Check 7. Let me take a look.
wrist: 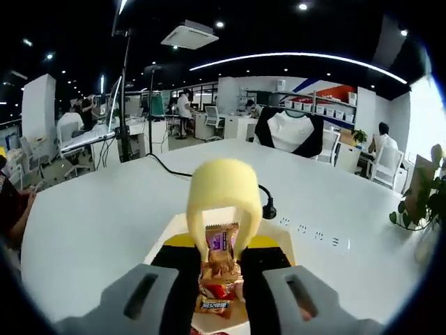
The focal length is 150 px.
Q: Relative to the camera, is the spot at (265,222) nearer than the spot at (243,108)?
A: Yes.
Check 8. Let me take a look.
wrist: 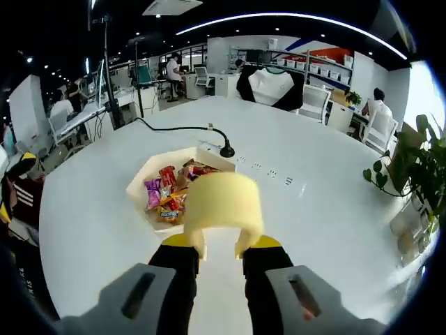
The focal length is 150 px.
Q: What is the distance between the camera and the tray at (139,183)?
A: Roughly 0.9 ft.
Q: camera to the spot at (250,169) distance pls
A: Roughly 1.1 ft.
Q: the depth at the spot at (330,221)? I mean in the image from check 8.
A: Roughly 0.7 ft.
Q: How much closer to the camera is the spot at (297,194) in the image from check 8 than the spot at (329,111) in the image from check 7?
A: 9.6 ft.
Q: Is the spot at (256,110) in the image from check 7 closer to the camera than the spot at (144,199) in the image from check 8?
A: No.
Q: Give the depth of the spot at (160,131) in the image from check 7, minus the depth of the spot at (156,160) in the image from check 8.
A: 4.6 ft.
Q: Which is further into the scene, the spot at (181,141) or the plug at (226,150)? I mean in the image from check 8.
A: The spot at (181,141).
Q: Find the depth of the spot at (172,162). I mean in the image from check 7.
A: Roughly 1.8 ft.
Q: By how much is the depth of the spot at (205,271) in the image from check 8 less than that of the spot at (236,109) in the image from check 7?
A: 17.3 ft.
